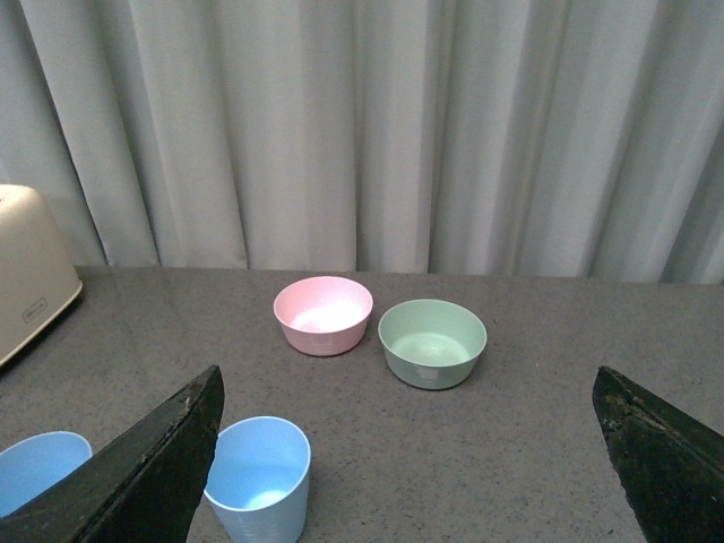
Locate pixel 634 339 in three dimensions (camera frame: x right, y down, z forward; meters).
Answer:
(0.338, 0.078, 0.556)

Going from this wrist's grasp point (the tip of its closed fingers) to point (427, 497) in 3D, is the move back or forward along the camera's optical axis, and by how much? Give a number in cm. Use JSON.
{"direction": "forward", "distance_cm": 27.6}

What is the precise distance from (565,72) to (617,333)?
34.2cm

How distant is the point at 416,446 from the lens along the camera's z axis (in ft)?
1.376

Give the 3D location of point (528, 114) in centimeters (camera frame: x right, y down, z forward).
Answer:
(22.2, -21.7, 59.9)

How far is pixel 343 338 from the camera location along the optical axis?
513 mm

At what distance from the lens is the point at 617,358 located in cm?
52.7

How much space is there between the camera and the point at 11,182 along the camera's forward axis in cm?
63.2

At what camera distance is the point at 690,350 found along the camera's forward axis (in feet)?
1.768

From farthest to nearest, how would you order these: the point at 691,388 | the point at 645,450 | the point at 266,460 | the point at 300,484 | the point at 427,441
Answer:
the point at 691,388 → the point at 427,441 → the point at 266,460 → the point at 300,484 → the point at 645,450

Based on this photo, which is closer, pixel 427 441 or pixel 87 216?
pixel 427 441

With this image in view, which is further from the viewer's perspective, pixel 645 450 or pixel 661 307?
pixel 661 307

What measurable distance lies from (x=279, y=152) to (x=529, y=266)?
1.405 ft

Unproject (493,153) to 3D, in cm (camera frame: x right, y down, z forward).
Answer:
(17.9, -16.9, 61.5)

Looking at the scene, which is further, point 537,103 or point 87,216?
point 87,216

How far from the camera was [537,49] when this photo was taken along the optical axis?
0.554 m

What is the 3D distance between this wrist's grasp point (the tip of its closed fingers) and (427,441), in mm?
354

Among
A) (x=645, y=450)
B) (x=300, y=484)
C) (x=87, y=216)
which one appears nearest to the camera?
(x=645, y=450)

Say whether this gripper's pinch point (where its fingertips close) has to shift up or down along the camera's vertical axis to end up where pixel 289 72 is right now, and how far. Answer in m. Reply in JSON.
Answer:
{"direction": "up", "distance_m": 0.273}

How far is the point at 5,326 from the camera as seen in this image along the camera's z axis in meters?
0.500

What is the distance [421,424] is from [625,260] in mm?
476

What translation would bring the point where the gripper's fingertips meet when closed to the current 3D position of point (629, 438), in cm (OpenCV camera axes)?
(4.4, 0.9, -1.4)

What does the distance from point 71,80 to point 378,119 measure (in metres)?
0.382

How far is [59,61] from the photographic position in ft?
1.754

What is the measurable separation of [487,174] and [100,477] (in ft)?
2.071

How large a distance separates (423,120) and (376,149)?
7.7 cm

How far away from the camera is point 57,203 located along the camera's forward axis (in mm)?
653
